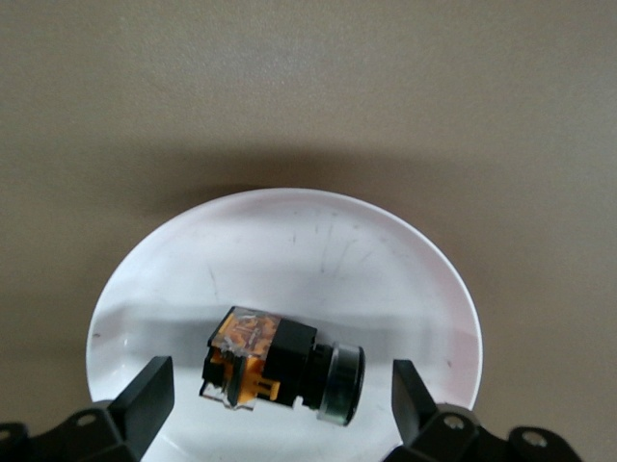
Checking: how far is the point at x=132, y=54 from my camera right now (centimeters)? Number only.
15.3
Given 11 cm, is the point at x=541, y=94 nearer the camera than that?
No
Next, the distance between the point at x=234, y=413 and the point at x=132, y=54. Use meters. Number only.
0.180
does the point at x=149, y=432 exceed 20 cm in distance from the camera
No
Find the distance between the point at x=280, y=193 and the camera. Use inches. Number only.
6.0
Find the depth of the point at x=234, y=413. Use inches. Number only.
7.8
